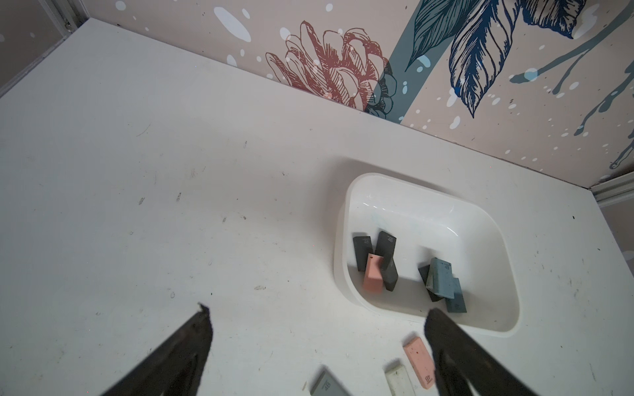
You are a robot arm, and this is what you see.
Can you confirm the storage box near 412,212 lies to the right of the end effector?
yes

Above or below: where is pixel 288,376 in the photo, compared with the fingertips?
below

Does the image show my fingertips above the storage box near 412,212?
no

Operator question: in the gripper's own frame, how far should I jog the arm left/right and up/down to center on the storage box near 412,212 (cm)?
15.6 to the right; 9.9 down

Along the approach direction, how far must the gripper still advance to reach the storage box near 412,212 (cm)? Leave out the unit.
24.5

